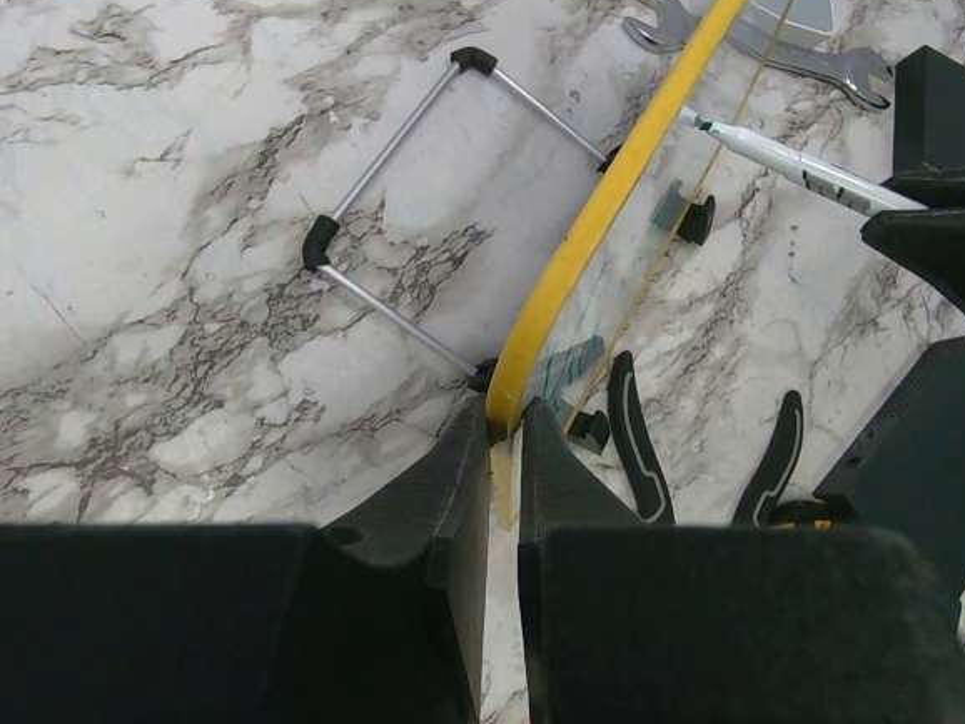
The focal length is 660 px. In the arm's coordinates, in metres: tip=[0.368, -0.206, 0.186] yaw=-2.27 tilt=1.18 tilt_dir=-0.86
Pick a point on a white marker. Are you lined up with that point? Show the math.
White marker: pixel (813, 174)
Spot straight below the gripper: (510, 414)
Error right in the picture ~ 0.098 m
Error up in the picture ~ 0.080 m
Picture right, in the arm's axes = (cos(yaw), sin(yaw)) = (cos(-2.27), sin(-2.27)) = (-0.644, -0.765)
Picture up, in the arm's axes = (-sin(yaw), cos(yaw)) = (0.765, -0.644)
Move = error right * picture right + error up * picture up = 0.098 * (-0.644, -0.765) + 0.080 * (0.765, -0.644) = (-0.002, -0.126) m
Target = tip + move = (0.368, -0.206) + (-0.002, -0.126) = (0.366, -0.332) m
Length of the move = sqrt((-0.002)**2 + (-0.126)**2) = 0.126 m
Lined up (within 0.02 m)? 0.126 >= 0.02, so no
